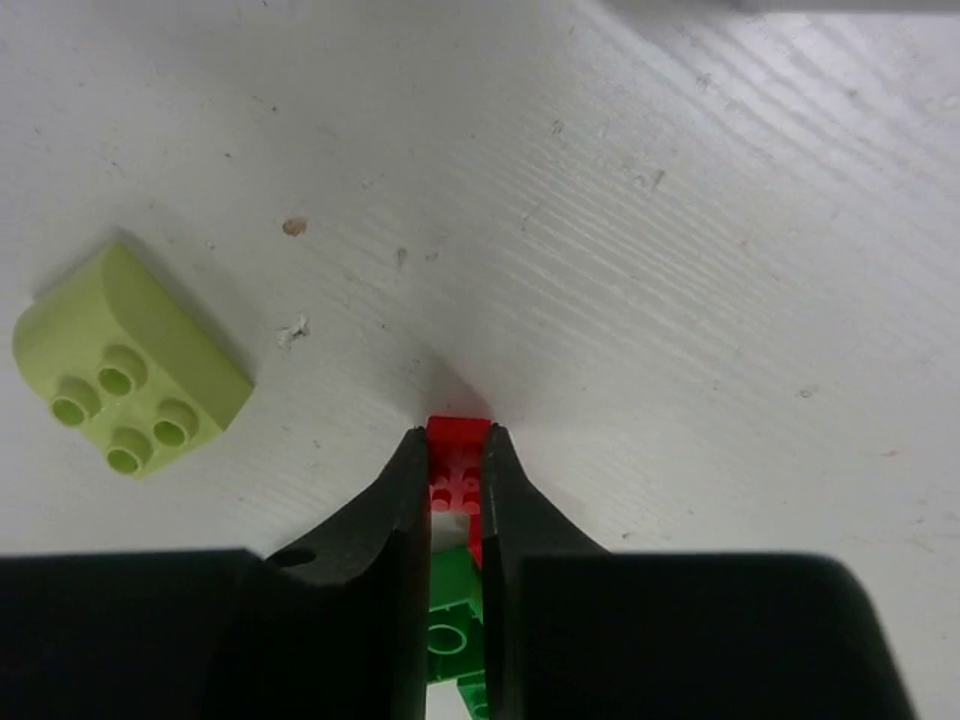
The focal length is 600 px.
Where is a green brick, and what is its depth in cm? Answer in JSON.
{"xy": [122, 366], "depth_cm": 12.6}
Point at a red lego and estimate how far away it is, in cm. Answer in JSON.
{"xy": [455, 438], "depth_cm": 14.9}
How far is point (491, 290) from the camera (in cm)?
13.7
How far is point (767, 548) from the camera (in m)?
0.174
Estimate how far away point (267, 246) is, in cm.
13.4
